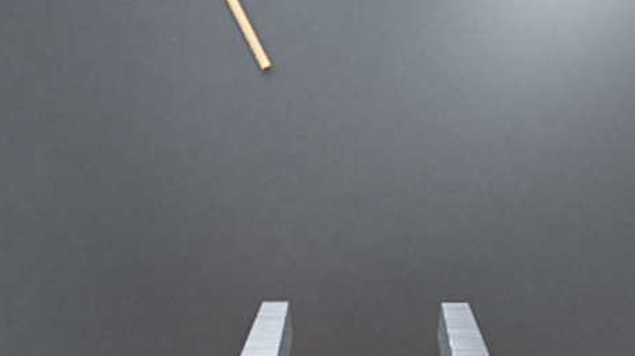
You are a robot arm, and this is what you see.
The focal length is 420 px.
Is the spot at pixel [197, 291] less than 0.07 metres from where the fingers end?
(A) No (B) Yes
(A)
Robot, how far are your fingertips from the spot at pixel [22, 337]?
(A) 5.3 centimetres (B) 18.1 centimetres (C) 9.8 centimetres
(B)
